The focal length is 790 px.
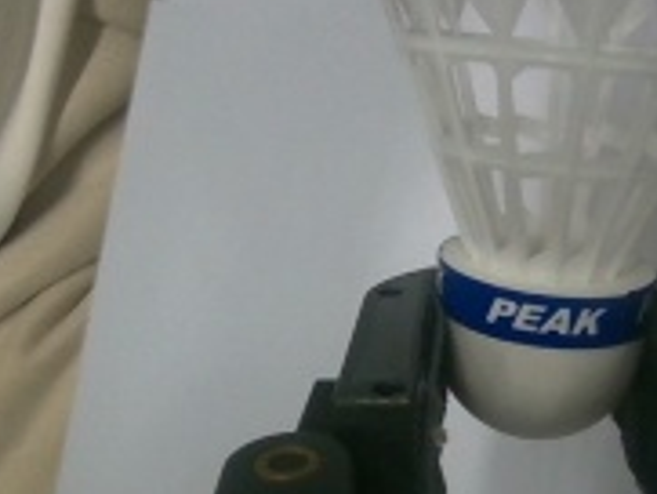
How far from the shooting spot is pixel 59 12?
0.779ft

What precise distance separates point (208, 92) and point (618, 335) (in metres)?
0.137

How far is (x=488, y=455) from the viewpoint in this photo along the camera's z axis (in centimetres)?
17.7

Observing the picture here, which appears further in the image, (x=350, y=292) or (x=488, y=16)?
(x=350, y=292)

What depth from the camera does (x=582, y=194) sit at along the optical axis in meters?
0.064

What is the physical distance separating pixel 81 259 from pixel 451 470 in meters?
0.134

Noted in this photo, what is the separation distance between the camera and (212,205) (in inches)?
7.41

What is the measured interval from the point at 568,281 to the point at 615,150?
0.49 inches

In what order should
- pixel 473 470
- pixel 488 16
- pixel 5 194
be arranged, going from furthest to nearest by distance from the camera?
1. pixel 5 194
2. pixel 473 470
3. pixel 488 16

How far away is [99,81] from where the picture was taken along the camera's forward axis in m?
0.247

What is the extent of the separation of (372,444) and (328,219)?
116 millimetres

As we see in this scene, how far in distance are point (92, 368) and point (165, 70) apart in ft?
0.231

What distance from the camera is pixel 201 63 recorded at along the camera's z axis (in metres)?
0.189

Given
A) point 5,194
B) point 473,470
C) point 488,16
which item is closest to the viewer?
point 488,16

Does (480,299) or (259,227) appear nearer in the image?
(480,299)

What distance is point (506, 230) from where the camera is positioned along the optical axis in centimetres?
6.8

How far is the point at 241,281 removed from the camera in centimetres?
18.7

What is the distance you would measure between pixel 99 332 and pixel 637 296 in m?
0.146

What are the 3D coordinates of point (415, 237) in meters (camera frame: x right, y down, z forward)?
(0.020, -0.002, 0.181)

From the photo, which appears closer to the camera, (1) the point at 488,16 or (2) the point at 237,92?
(1) the point at 488,16

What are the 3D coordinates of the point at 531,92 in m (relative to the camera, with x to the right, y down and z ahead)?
(0.016, -0.012, 0.062)

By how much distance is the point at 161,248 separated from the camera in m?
0.190

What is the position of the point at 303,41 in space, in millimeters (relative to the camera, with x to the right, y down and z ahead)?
(-5, -46, 186)
